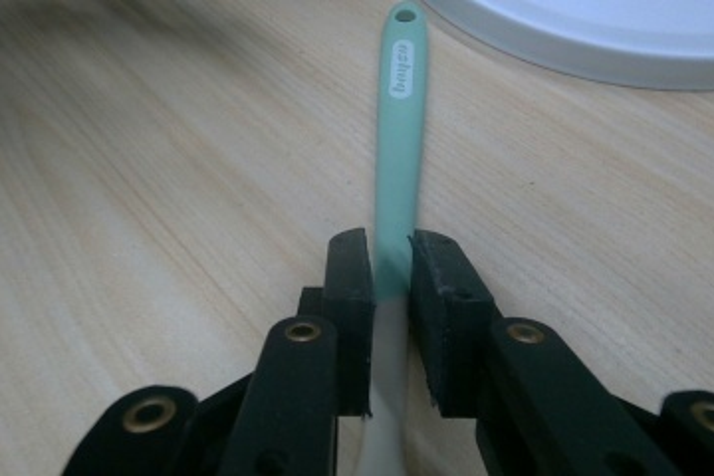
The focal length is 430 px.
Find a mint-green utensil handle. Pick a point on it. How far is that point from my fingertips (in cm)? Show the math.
Where the fingertips would meet: at (386, 262), depth ≈ 11.2 cm
Mint-green utensil handle: at (403, 64), depth ≈ 13.8 cm
Ahead = object depth - fingertip depth = 13.8 - 11.2 = 2.6 cm
Right of the fingertips ≈ 0.8 cm
Down from the fingertips ≈ -6.2 cm
Total distance = sqrt(ahead^2 + right^2 + down^2) = sqrt(2.6^2 + 0.8^2 + (-6.2)^2) = 6.8 cm
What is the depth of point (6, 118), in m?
0.151
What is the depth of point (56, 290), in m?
0.123
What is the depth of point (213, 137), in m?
0.140
